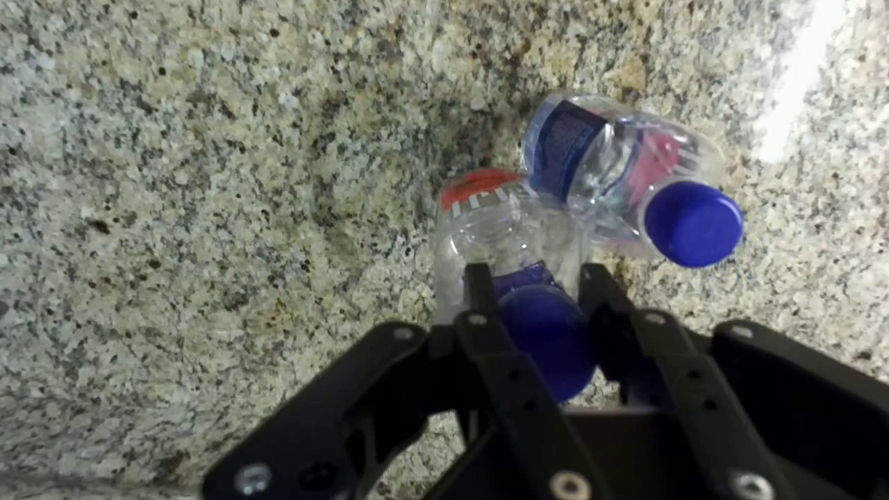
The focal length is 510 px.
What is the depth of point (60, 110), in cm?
32.3
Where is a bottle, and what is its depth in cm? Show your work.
Location: (630, 169)
Edge pixels: (610, 249), (657, 116)
Size in the image = sqrt((657 - 610)**2 + (249 - 116)**2) = 141 px
True size ~ 6.3 cm
Depth = focal length * true size / size in the image = 510 * 6.3 / 141 = 22.8 cm
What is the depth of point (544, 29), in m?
0.320
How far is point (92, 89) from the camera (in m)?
0.319
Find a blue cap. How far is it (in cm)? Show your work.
Location: (692, 216)
Edge pixels: (652, 197), (732, 250)
Size in the image = sqrt((732 - 652)**2 + (250 - 197)**2) = 96 px
True size ~ 3.5 cm
Depth = focal length * true size / size in the image = 510 * 3.5 / 96 = 18.6 cm
